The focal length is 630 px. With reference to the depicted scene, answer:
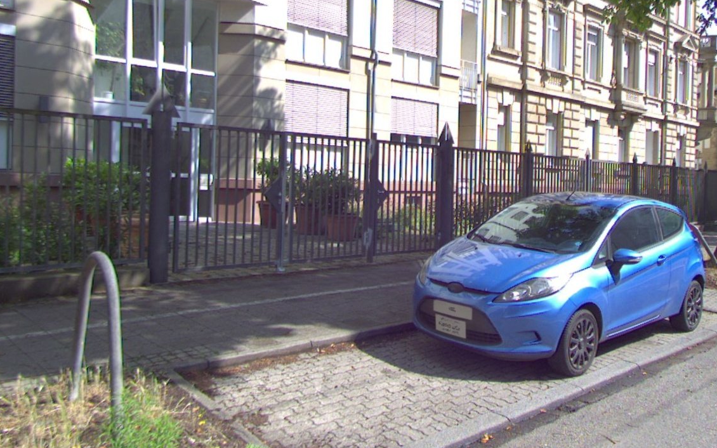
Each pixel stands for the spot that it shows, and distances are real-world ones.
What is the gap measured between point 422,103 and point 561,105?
7709 millimetres

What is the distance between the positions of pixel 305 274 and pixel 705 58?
32857mm

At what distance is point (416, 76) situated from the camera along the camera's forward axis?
761 inches

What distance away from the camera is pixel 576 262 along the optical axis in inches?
210

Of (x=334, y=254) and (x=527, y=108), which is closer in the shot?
(x=334, y=254)

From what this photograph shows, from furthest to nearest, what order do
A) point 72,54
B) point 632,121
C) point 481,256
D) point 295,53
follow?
1. point 632,121
2. point 295,53
3. point 72,54
4. point 481,256

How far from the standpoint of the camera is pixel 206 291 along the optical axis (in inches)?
295

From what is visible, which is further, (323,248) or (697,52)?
(697,52)

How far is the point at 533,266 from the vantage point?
5288 millimetres

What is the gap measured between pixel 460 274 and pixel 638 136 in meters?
27.1

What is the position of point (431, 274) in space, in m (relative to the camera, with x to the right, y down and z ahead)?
(0.66, 0.44, 5.74)

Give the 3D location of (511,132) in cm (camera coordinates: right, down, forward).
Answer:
(558, -318, 2252)

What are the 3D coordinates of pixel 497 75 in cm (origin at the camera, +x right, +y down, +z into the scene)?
(489, -502, 2167)

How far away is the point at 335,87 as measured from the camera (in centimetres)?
1706

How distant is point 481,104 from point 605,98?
8.72m

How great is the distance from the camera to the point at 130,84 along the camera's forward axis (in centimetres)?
1694

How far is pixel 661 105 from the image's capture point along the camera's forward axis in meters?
30.6

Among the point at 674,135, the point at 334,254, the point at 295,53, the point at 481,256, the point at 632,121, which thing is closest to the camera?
the point at 481,256

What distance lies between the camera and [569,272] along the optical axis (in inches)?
208

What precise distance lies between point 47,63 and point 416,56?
34.9 feet

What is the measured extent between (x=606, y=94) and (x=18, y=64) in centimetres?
2294

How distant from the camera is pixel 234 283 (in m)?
8.00

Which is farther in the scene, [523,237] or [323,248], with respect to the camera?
[323,248]
